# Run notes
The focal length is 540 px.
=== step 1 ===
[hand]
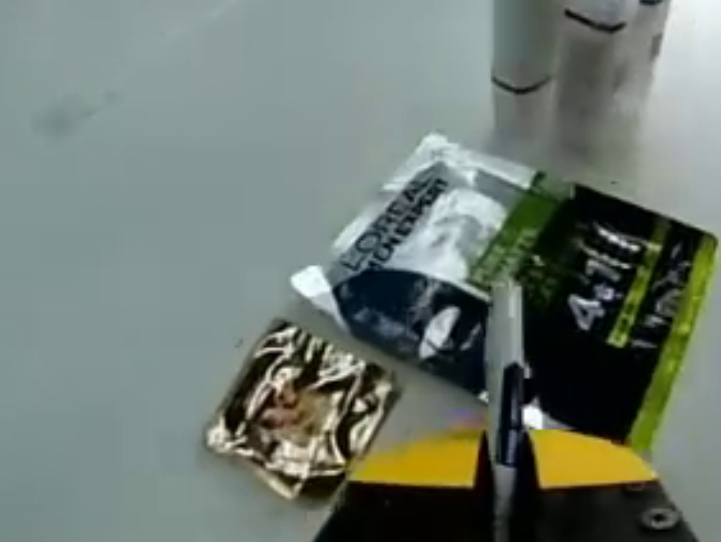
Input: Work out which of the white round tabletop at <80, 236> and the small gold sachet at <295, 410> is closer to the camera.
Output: small gold sachet
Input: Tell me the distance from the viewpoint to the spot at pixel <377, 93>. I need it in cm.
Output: 31.2
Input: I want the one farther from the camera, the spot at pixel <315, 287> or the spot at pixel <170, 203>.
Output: spot at pixel <170, 203>
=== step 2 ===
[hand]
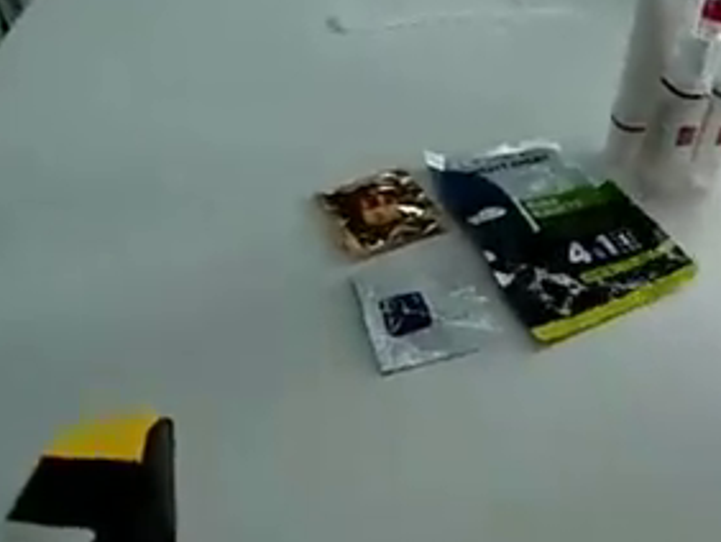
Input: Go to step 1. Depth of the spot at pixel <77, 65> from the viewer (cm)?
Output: 41.7
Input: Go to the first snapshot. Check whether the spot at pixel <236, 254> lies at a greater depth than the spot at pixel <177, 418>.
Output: Yep
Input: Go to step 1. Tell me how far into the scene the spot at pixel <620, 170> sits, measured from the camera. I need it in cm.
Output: 24.6
